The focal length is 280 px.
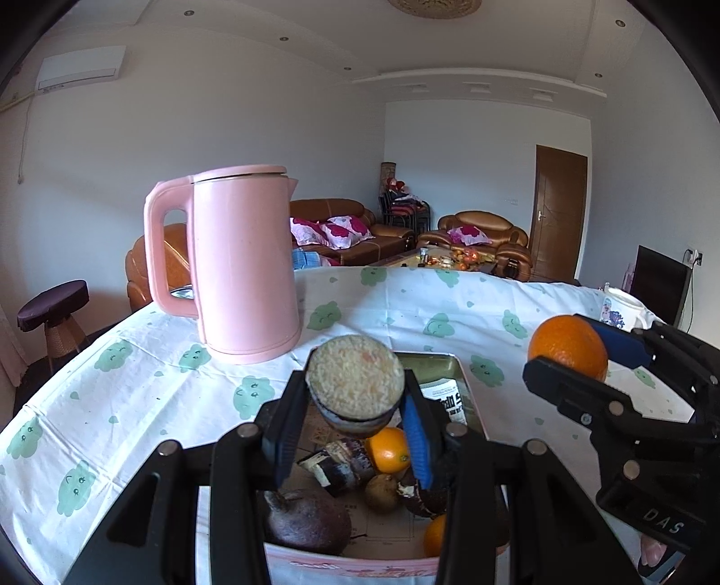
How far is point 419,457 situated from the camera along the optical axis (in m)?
0.075

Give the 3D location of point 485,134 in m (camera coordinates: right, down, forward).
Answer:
(2.082, -2.714, 3.306)

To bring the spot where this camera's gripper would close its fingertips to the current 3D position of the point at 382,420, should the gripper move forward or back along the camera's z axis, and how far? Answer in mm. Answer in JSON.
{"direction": "back", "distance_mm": 37}

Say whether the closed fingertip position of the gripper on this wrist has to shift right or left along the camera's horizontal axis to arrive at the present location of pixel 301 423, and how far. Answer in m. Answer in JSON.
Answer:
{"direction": "left", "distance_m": 0.019}

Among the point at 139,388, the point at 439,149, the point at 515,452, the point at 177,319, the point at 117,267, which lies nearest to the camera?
the point at 515,452

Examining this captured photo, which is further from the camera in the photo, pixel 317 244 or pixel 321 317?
pixel 317 244

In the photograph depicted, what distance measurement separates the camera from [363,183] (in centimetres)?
401.4

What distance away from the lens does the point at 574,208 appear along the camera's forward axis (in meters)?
2.950

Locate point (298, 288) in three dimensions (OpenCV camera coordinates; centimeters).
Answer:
(-8.9, -3.2, 44.6)

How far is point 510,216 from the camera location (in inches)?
140.09

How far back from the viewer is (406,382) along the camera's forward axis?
103 mm

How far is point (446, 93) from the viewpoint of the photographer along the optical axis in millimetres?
3176

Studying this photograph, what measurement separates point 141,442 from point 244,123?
2.912 metres

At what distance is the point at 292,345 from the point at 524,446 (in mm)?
314

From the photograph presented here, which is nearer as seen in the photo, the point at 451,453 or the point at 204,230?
the point at 451,453

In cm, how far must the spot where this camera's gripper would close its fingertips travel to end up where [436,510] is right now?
10.9

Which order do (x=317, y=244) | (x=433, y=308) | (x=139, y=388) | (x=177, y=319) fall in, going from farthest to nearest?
(x=317, y=244) → (x=433, y=308) → (x=177, y=319) → (x=139, y=388)

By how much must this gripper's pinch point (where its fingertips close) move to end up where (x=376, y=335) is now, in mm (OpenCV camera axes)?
(34, 4, 256)

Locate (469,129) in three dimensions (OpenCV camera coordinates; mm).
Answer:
(1855, -2824, 3409)

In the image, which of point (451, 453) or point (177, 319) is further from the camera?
point (177, 319)

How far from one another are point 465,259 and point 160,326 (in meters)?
2.095

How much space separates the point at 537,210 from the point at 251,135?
4.004 metres

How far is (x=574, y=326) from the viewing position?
98mm

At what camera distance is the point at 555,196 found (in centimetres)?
307.3

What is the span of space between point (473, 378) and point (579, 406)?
234 millimetres

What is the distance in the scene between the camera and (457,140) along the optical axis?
11.722 ft

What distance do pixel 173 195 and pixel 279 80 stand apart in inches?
126.40
